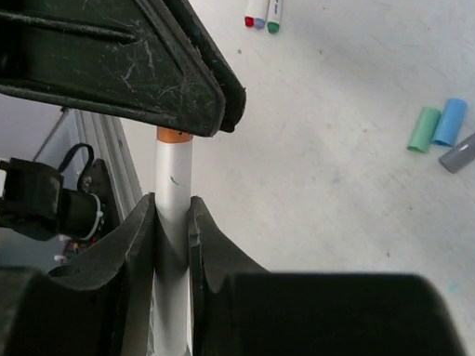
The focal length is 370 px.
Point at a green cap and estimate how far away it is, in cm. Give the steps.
Position in the image: (429, 116)
Endpoints: (416, 150), (432, 108)
Apparent size = sqrt((432 - 416)**2 + (150 - 108)**2) = 45 px
Real size ~ 3.2 cm
Distance from the camera = focal length * real size / apparent size = 370 * 3.2 / 45 = 26.3 cm
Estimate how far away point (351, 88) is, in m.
0.30
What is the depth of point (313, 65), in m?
0.34
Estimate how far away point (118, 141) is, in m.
0.56
